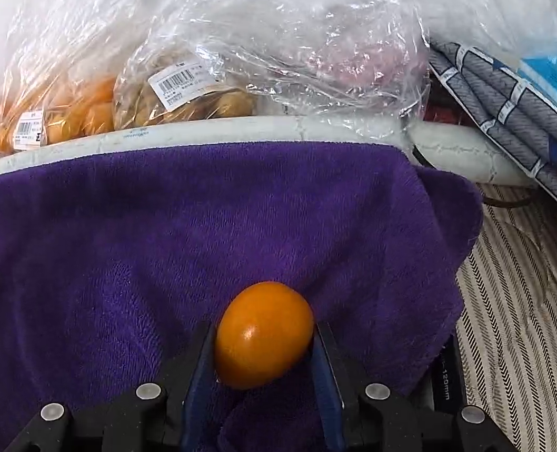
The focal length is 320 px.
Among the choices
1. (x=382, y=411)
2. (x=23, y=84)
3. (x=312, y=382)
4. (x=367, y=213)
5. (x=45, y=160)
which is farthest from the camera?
(x=23, y=84)

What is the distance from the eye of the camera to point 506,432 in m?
0.10

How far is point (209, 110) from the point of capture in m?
0.20

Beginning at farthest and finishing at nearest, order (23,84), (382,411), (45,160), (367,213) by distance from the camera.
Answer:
(23,84) > (45,160) > (367,213) > (382,411)

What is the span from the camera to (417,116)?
151mm

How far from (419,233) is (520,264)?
91mm

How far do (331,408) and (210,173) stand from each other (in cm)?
12.2

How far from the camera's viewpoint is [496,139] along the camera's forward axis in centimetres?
16.3

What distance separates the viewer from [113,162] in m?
0.16

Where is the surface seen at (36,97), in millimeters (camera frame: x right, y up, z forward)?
(-226, 127, 227)

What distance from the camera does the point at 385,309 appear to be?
0.12 meters

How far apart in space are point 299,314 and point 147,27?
0.25m

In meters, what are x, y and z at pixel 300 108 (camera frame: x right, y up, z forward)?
(0.013, 0.067, 0.176)

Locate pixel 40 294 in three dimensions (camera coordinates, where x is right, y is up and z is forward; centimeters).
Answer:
(-12.9, -3.6, 13.9)

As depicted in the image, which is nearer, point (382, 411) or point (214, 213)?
point (382, 411)

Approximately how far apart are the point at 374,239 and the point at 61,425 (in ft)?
0.44

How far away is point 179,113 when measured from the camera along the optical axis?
0.20m

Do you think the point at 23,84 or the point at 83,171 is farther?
the point at 23,84

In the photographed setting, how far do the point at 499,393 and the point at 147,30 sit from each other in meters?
0.33

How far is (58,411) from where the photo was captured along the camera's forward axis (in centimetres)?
5.7

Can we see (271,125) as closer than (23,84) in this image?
Yes

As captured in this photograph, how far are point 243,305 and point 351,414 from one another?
5.3cm

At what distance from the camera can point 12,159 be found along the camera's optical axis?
0.18 metres
